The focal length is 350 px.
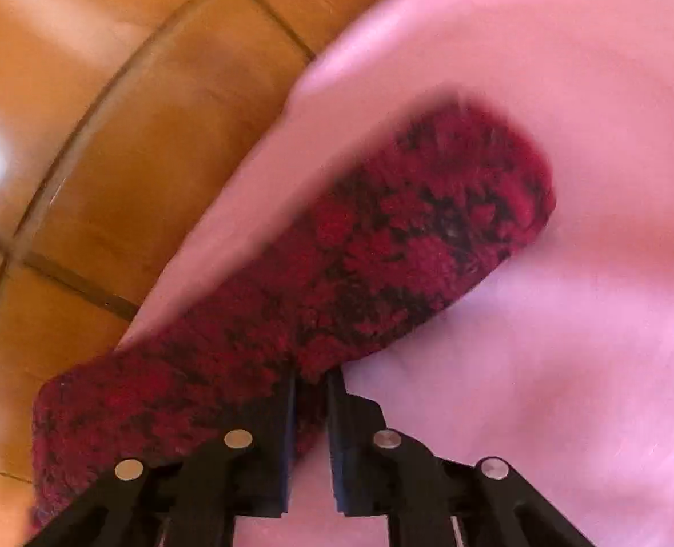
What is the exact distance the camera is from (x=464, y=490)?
67mm

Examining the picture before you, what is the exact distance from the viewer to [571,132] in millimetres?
136

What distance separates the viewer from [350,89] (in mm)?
293

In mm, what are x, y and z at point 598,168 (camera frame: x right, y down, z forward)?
(118, -47, 121)

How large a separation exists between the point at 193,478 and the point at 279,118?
44.4cm

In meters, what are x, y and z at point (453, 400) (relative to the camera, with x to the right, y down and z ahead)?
(0.044, 0.046, 0.119)

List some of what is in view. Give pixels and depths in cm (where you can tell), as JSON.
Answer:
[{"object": "bedspread", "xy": [593, 304], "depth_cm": 10.3}, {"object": "sleeve", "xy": [393, 246]}]

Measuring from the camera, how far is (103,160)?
322 millimetres

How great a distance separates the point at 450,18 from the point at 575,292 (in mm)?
281

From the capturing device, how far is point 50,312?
0.337 m

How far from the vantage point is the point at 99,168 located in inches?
12.68

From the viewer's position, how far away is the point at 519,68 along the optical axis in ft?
0.576

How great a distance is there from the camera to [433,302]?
0.422 feet

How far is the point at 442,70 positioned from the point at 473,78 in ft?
0.113

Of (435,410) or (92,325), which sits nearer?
(435,410)

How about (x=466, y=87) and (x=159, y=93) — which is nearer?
(x=466, y=87)

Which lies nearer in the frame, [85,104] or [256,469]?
[256,469]
